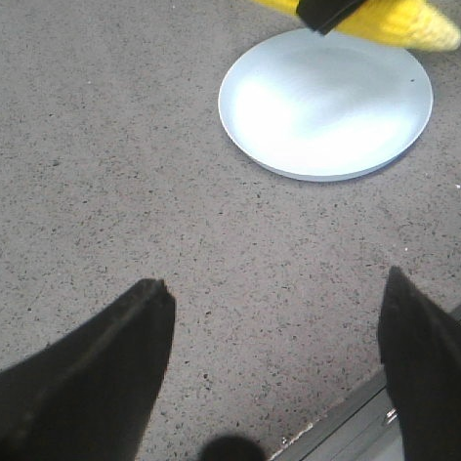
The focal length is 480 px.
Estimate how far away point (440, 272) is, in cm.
33.4
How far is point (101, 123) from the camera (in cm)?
44.5
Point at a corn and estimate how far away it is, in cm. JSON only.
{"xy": [394, 19], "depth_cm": 34.0}
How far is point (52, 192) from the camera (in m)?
0.40
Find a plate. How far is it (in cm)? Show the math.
Position in the image: (319, 108)
Edge pixels: (223, 82), (420, 131)
Size in pixels = sqrt((420 - 223)^2 + (131 - 82)^2) = 203 px
True size: about 17.8 cm
Depth = focal length * true size / size in pixels = 480 * 17.8 / 203 = 42.1 cm
